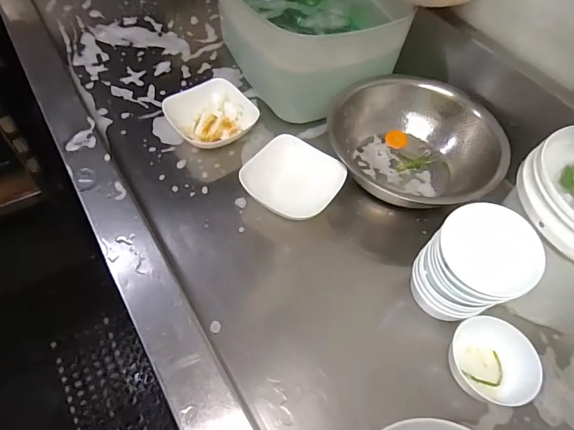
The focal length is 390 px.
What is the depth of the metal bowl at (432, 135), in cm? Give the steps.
Edge pixels: (330, 143), (510, 143)
Physical span ≈ 32.3 cm
Span in the image = 510 - 330 = 180 px
Depth = focal length * physical span / span in the image = 390 * 32.3 / 180 = 70.0 cm
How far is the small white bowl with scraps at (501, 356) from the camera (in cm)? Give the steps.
Edge pixels: (448, 361), (541, 361)
Physical span ≈ 12.0 cm
Span in the image = 541 - 448 = 93 px
Depth = focal length * physical span / span in the image = 390 * 12.0 / 93 = 50.3 cm
